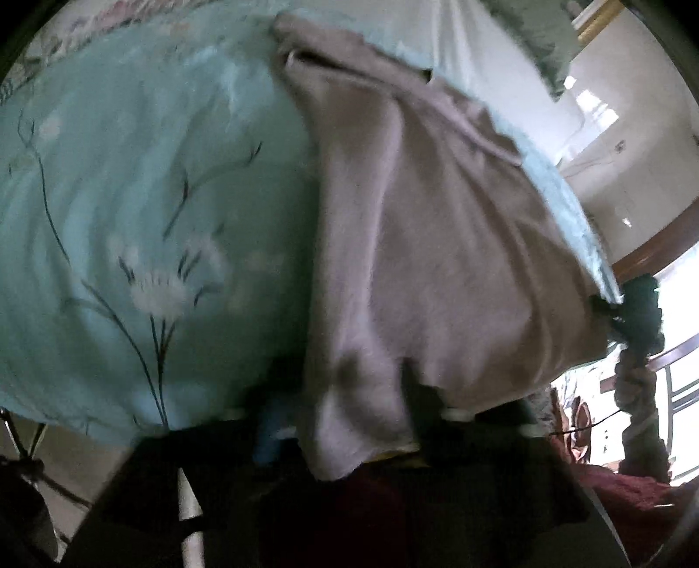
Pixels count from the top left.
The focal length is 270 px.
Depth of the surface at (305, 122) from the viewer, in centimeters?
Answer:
It's roughly 18.3 cm from the lens.
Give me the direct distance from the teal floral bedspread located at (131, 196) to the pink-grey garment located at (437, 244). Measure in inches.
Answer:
Around 7.6 in, point to point.
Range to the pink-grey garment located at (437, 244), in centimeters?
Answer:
Looks like 18.0 cm.
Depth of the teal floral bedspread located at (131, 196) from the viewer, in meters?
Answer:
Depth: 0.101 m.
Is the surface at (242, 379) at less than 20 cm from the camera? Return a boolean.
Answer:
true
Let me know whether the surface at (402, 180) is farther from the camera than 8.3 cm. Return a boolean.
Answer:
true
